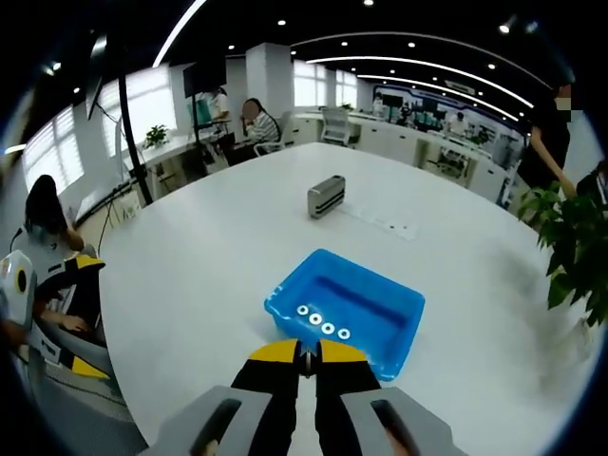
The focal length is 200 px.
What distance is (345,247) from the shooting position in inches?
14.39

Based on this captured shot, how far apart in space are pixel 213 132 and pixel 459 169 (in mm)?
4331

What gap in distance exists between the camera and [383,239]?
382 millimetres

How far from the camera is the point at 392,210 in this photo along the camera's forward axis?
0.47 metres

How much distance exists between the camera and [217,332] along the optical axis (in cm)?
23.3

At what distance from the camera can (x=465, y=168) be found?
9.539 ft

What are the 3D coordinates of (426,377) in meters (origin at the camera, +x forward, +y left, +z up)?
(0.176, -0.150, -0.169)

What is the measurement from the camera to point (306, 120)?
2784 millimetres

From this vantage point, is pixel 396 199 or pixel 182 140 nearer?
pixel 396 199

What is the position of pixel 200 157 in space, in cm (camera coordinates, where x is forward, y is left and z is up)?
(159.2, 100.1, 81.3)

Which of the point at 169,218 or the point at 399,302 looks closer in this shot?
the point at 399,302

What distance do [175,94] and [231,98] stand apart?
1327 millimetres

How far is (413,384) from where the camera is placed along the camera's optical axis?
0.17m

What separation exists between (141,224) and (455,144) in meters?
3.25

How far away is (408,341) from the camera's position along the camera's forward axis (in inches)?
6.98

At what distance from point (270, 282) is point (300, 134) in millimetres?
3334

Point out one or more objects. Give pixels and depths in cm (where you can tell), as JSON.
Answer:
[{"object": "tweezers", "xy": [304, 359]}, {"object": "container", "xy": [380, 314], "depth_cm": 25.4}]

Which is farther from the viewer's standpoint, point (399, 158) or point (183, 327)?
point (399, 158)
